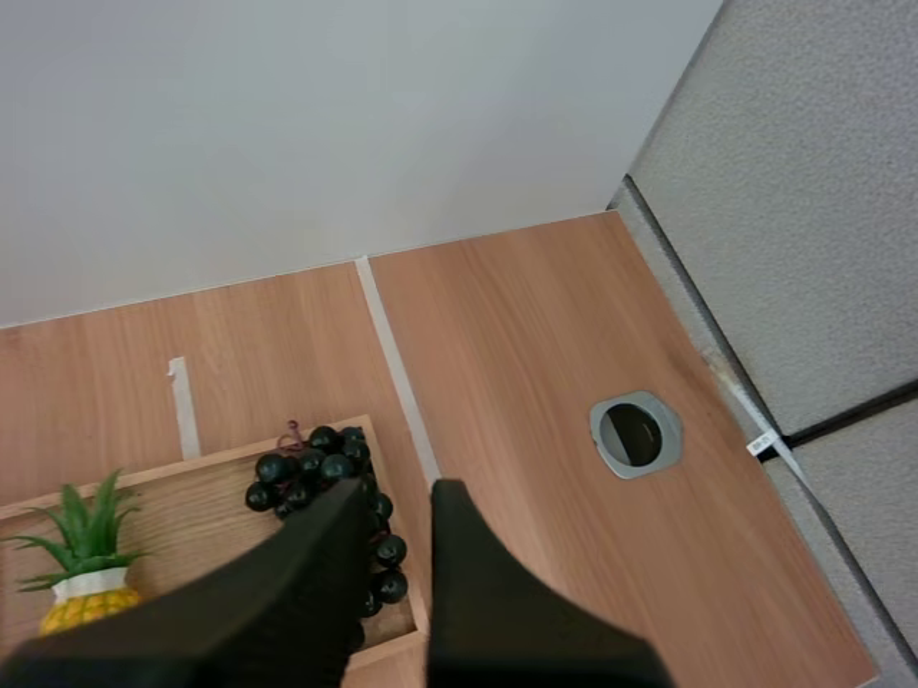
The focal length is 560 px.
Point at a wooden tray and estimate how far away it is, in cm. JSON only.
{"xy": [192, 523], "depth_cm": 38.2}
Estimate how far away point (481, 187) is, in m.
0.478
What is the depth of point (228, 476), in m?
0.400
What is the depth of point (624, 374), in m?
0.499
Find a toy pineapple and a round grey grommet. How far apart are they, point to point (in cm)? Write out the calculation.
Toy pineapple: at (91, 588), depth ≈ 31.3 cm
Round grey grommet: at (636, 430), depth ≈ 47.7 cm
Offset across the image ≈ 36.7 cm
Depth offset = 47.7 - 31.3 = 16.4 cm
Straight-line distance = sqrt(offset across the image^2 + depth offset^2) = sqrt(36.7^2 + 16.4^2) = 40.2 cm
